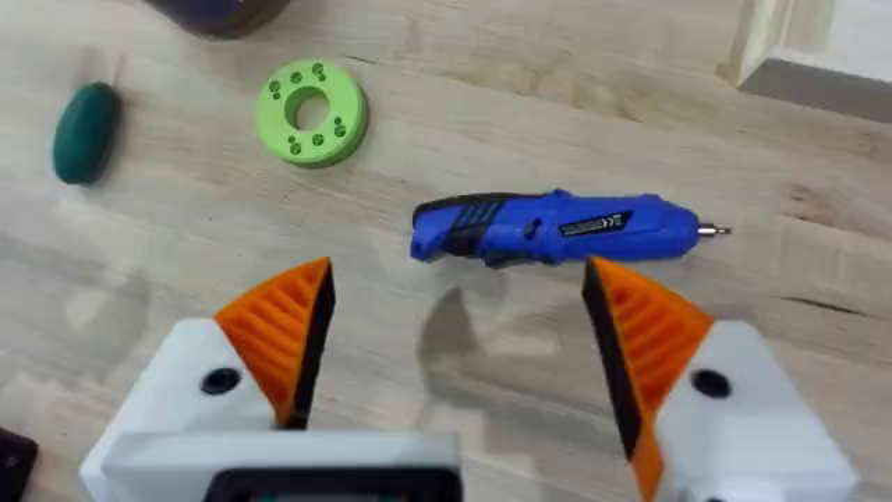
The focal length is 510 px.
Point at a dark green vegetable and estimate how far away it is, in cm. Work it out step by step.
Position in the image: (91, 117)
Edges: (72, 183), (99, 83)
Size in the image = √((99 − 72)² + (183 − 83)²) = 104 px
Actual size ≈ 8.7 cm
Distance from the camera = focal length × actual size / size in the image = 510 × 8.7 / 104 = 42.7 cm
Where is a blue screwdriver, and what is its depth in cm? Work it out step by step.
Position in the image: (506, 229)
Edges: (414, 233), (700, 220)
Size in the image = √((700 − 414)² + (233 − 220)²) = 286 px
Actual size ≈ 19.8 cm
Distance from the camera = focal length × actual size / size in the image = 510 × 19.8 / 286 = 35.3 cm
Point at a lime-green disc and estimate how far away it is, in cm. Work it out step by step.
Position in the image: (308, 78)
Edges: (257, 113), (367, 113)
Size in the image = 367 − 257 = 110 px
Actual size ≈ 9.0 cm
Distance from the camera = focal length × actual size / size in the image = 510 × 9.0 / 110 = 41.7 cm
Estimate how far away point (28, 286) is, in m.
0.437
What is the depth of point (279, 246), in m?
0.418
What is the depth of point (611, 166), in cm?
39.8
